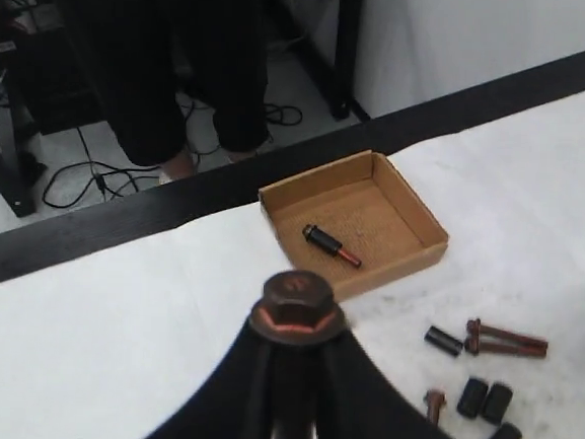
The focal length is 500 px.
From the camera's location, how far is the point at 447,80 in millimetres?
1214

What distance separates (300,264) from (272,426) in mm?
445

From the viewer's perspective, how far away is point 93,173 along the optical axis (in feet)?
5.234

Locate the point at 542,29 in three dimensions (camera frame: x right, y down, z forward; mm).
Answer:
(450, -342, 906)

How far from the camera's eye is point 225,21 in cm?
92.6

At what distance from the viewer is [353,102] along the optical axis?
5.720 ft

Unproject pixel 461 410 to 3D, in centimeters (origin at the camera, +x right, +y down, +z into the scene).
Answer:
(14.7, 16.5, 44.5)

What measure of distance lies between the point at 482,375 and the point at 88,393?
0.364 m

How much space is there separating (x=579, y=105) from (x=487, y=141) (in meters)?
0.159

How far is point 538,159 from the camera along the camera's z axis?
0.649m

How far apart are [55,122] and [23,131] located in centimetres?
10.2

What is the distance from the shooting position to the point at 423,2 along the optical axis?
3.942ft

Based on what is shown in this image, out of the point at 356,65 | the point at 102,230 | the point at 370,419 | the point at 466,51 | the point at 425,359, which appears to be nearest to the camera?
the point at 370,419

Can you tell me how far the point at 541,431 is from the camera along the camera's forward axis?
1.459ft

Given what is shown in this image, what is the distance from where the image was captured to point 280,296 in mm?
103

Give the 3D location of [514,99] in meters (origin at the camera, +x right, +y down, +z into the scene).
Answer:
(0.320, -0.173, 0.726)

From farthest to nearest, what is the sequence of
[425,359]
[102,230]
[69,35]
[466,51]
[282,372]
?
[466,51] > [69,35] > [102,230] > [425,359] > [282,372]

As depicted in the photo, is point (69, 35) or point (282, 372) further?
point (69, 35)

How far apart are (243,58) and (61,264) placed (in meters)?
0.605

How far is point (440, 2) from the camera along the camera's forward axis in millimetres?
1143

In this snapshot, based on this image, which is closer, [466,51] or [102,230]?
[102,230]

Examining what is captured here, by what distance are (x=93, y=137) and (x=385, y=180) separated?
4.531 feet

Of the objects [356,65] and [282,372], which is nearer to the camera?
[282,372]
